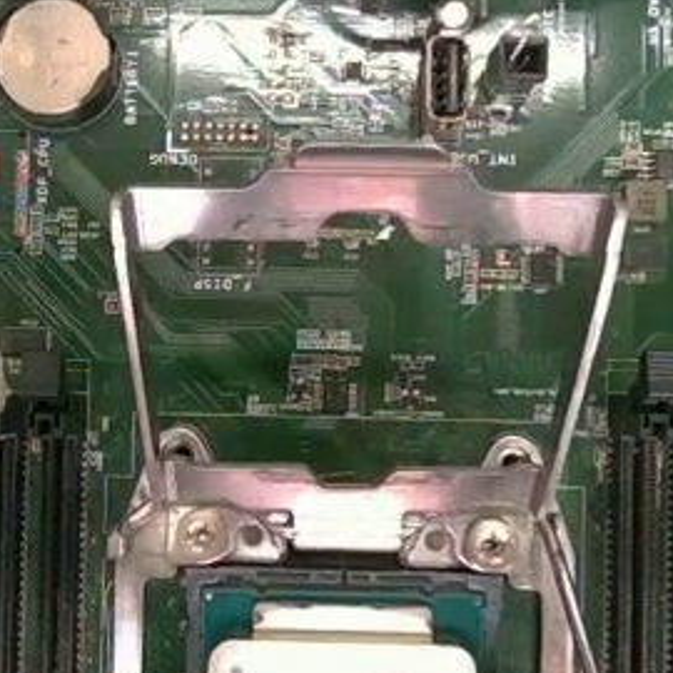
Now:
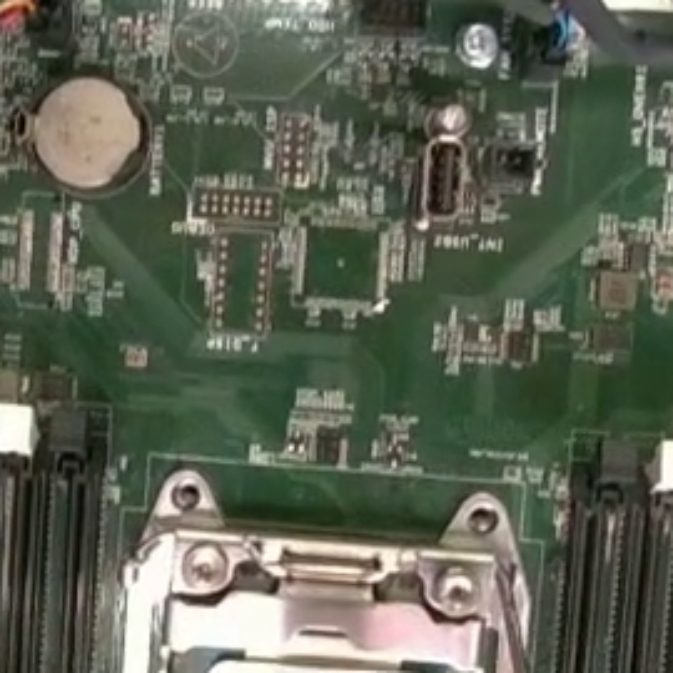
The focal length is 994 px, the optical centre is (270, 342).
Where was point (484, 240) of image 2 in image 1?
[495, 155]
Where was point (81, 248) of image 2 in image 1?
[50, 187]
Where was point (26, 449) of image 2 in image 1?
out of view
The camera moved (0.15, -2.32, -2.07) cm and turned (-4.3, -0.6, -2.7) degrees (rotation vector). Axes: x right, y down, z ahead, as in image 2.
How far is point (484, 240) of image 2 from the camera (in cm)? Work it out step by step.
Match in image 1: (495, 155)
Lens distortion: small
Without the rotation = (495, 155) rotated by (4.3, 0.6, 2.7) degrees = (520, 87)
Parallax in y = 87 − 240 = -153 px
Pixels from centre = 87 − 342 = -255 px
Depth = (focal length × move down − pixels from centre × move ahead) / parallax = (994 × (-2.32) − (-255) × (-2.07)) / (-153) = (-2306.08 − 527.85) / (-153) = -2833.93 / (-153) = 18.5 cm
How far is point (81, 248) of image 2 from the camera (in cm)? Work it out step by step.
Match in image 1: (50, 187)
Lens distortion: small
Without the rotation = (50, 187) rotated by (4.3, 0.6, 2.7) degrees = (67, 100)
Parallax in y = 100 − 248 = -148 px
Pixels from centre = 100 − 342 = -242 px
Depth = (focal length × move down − pixels from centre × move ahead) / parallax = (994 × (-2.32) − (-242) × (-2.07)) / (-148) = (-2306.08 − 500.94) / (-148) = -2807.02 / (-148) = 19.0 cm
